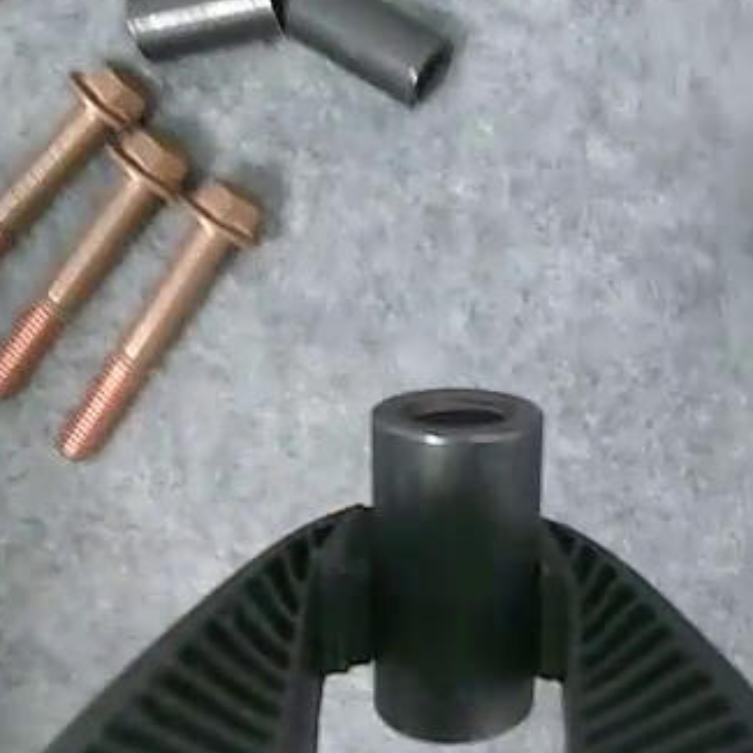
What would a ruler say the sleeve is, lengthwise (inches)? Answer: 1.6
How much jaw opening does the sleeve require (inches)? Answer: 0.7
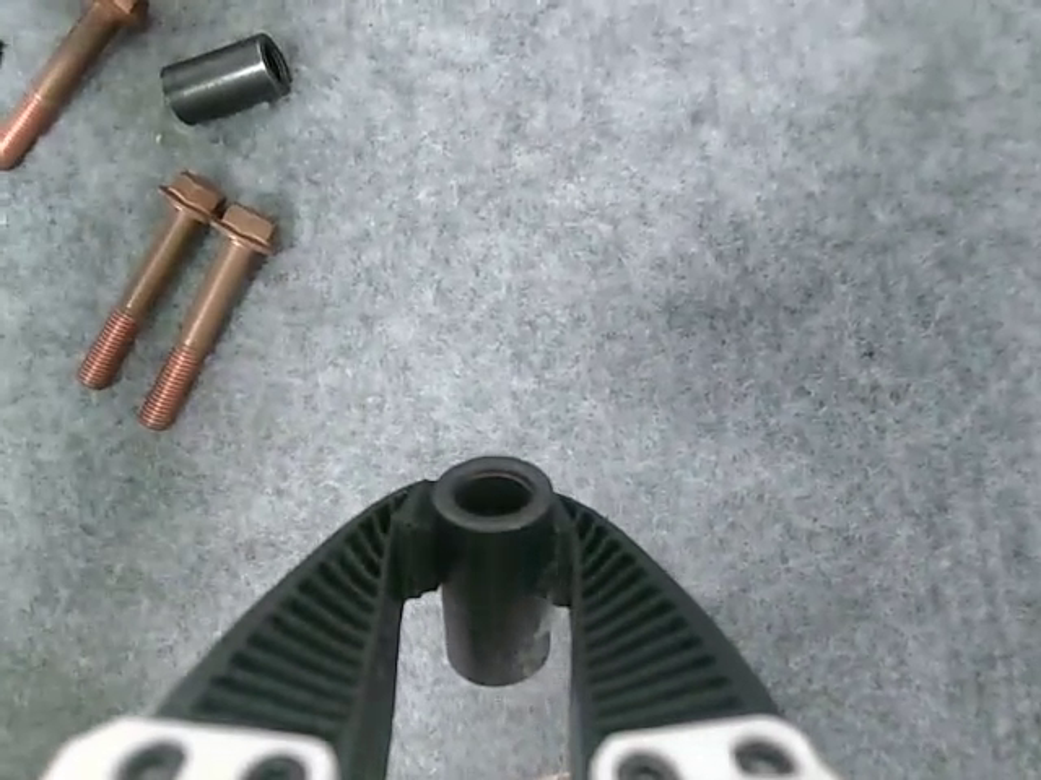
What would a ruler say the loose sleeve @ (225,78) is, lengthwise (inches)? Answer: 1.5
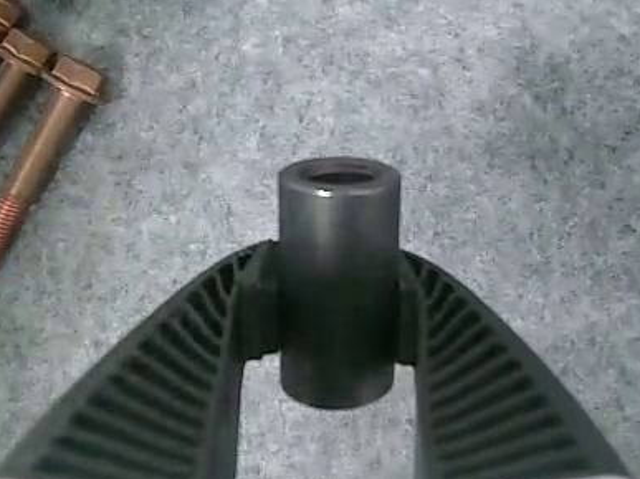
What would a ruler say the black sleeve is, lengthwise (inches)? Answer: 1.6
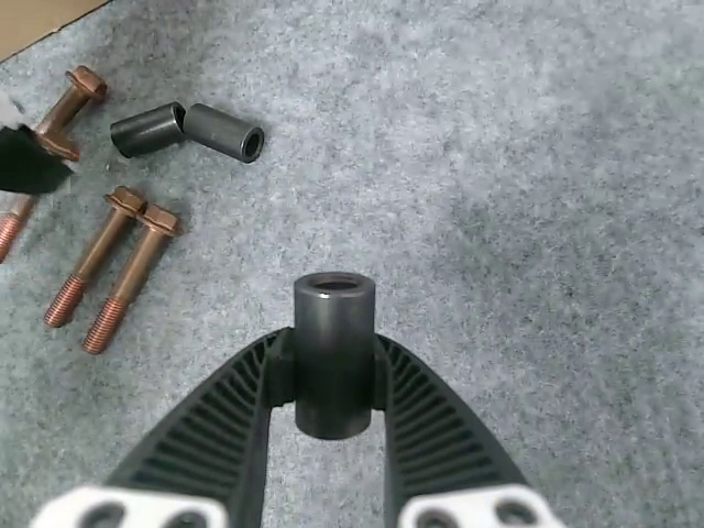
What would a ruler say the smooth dark sleeve is, lengthwise (inches)? Answer: 1.6
